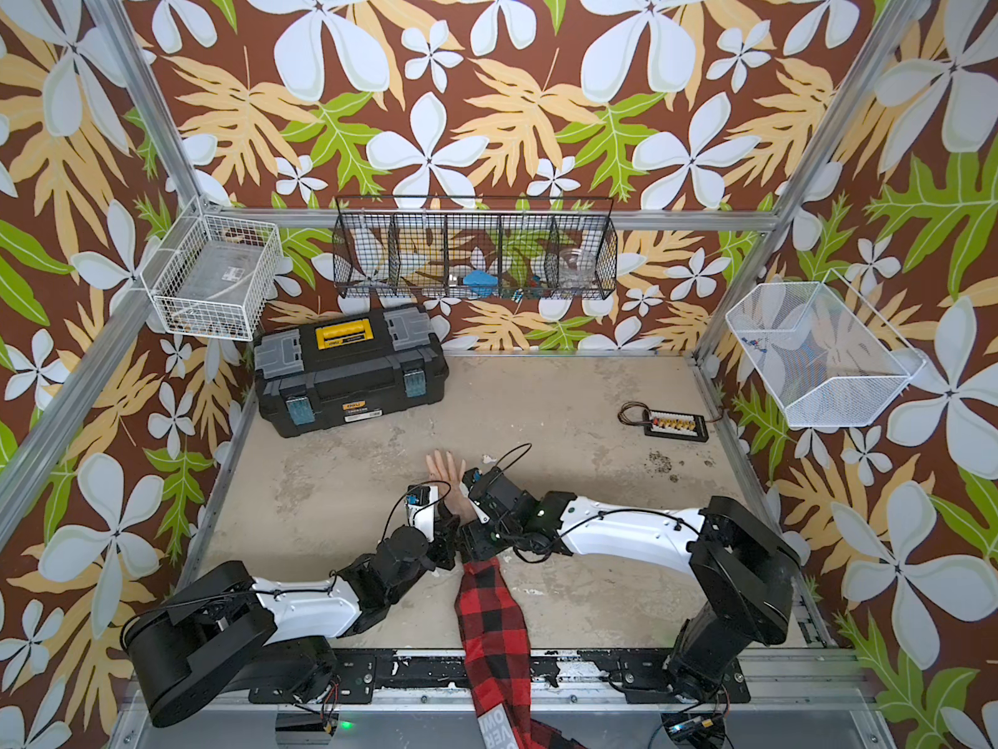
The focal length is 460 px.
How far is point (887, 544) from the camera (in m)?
0.712
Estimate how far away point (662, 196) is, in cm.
93.0
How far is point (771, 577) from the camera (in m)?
0.471
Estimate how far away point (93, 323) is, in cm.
67.7
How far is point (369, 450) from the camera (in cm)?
104.6
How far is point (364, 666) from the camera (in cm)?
76.6
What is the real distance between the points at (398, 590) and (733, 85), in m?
0.999
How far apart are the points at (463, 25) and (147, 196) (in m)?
0.607
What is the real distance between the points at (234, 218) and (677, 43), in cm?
85.2
